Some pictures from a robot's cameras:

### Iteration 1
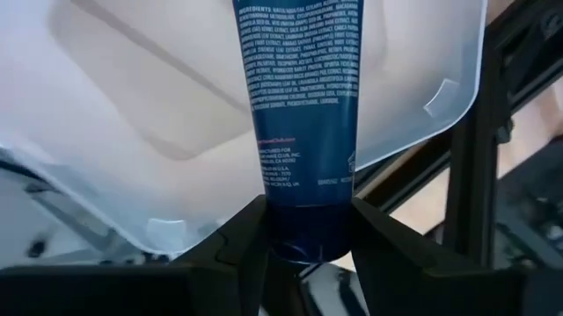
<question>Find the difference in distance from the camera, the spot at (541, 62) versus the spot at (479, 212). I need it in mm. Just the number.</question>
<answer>36</answer>
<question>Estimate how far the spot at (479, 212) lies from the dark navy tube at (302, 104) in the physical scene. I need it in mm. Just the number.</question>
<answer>130</answer>

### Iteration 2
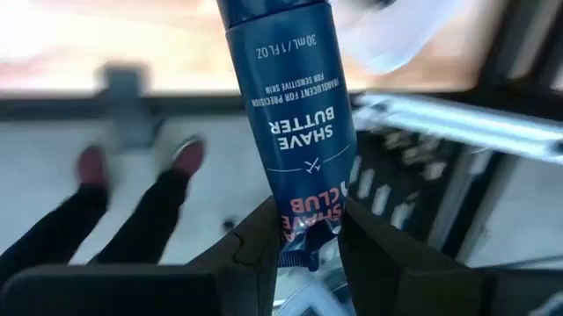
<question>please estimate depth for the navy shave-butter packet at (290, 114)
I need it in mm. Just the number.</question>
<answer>77</answer>
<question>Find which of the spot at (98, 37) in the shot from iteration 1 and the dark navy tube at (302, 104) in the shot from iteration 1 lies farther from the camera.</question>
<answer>spot at (98, 37) in the shot from iteration 1</answer>
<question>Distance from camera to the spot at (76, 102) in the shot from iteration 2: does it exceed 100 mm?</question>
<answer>yes</answer>
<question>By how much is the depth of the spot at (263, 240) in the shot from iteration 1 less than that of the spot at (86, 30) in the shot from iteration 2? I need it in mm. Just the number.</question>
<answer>88</answer>
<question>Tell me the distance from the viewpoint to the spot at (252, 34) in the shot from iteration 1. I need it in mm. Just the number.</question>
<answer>74</answer>
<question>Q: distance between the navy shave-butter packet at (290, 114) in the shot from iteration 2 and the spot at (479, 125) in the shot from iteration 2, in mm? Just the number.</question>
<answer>174</answer>
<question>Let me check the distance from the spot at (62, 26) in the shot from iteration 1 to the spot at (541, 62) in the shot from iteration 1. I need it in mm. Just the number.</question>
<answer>279</answer>
